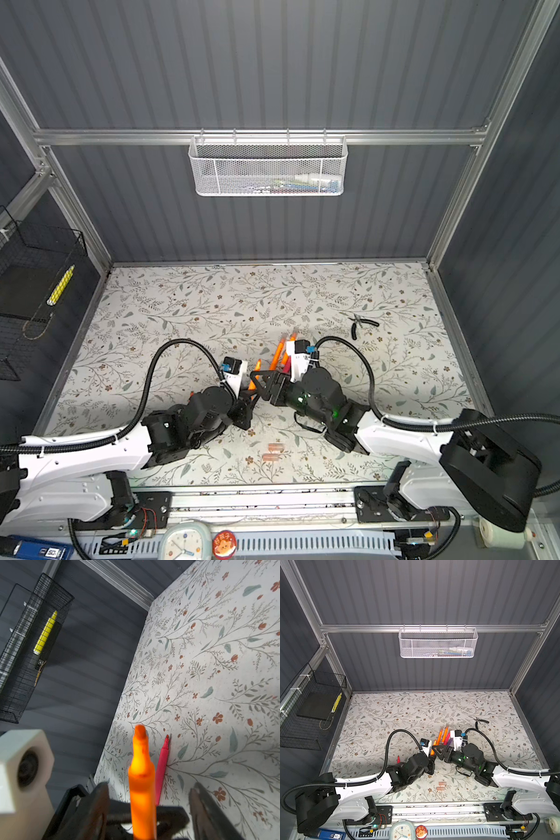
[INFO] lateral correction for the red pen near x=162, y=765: right
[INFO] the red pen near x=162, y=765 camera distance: 309 millimetres
